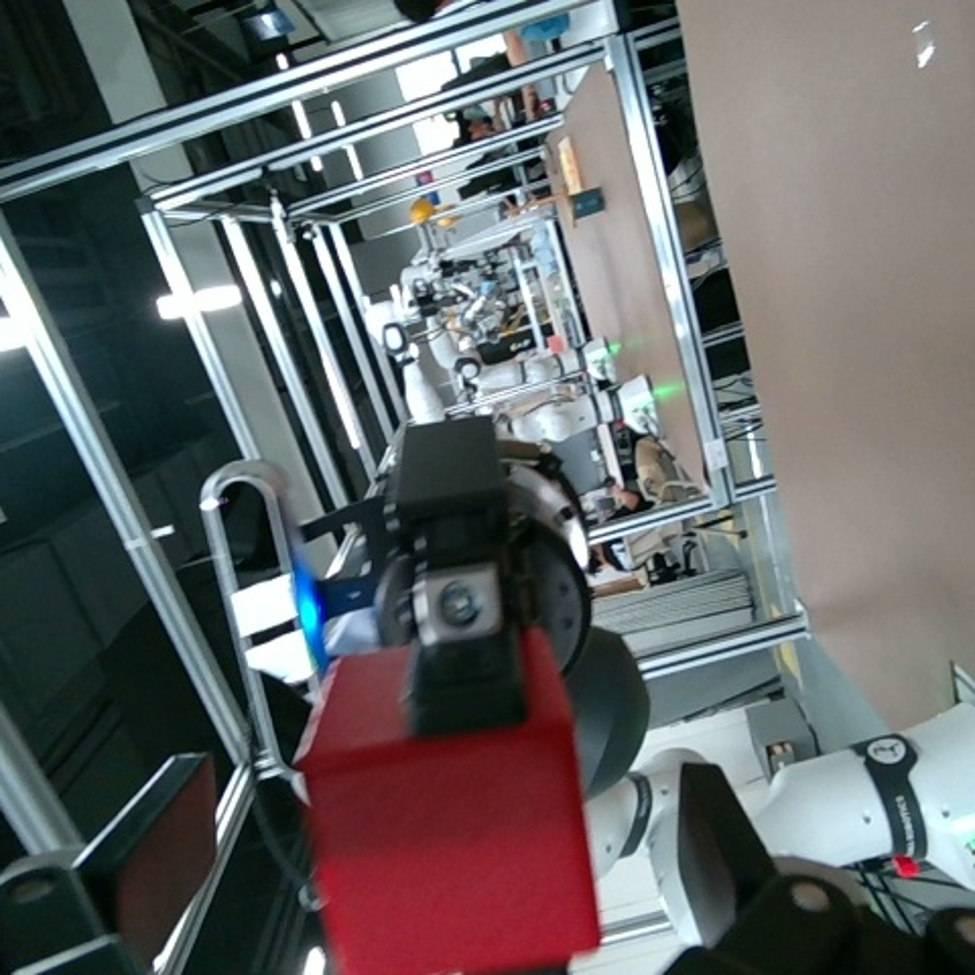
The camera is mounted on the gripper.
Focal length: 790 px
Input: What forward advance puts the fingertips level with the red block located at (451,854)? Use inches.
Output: 0.8 in
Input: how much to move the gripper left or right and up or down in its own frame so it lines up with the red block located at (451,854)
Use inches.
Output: 0.1 in to the left and 1.2 in down
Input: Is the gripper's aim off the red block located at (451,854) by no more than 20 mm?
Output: no
